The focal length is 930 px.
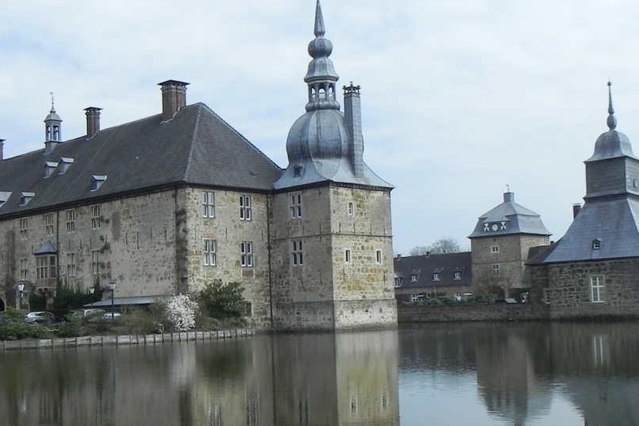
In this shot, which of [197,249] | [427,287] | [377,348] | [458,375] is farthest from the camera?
[427,287]

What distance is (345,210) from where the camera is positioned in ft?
127

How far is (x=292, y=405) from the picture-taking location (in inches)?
522

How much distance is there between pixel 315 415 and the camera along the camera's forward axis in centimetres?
1222

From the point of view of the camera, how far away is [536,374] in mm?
17150

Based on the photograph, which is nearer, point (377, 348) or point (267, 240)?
point (377, 348)

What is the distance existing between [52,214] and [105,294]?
5.58 metres

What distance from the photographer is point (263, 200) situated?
40.3m

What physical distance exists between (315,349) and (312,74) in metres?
17.5

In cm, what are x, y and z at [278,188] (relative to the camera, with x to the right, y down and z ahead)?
(-181, -103, 4026)

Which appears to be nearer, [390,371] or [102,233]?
[390,371]

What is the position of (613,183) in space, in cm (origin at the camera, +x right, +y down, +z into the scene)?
(1346, -133, 4419)

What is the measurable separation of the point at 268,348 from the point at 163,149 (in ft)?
50.3

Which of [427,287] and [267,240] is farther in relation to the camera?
[427,287]

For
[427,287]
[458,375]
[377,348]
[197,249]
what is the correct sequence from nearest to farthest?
[458,375] → [377,348] → [197,249] → [427,287]

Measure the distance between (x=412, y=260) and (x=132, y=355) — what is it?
5175cm

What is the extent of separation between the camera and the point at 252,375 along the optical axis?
17888mm

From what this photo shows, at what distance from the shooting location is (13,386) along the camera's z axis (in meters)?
16.1

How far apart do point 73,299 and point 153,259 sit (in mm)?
4134

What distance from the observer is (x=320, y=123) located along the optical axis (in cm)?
3968

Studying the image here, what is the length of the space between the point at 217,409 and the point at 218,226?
25715 mm

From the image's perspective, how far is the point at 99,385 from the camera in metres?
16.2

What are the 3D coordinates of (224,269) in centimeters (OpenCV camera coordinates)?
(-392, 232, 3812)
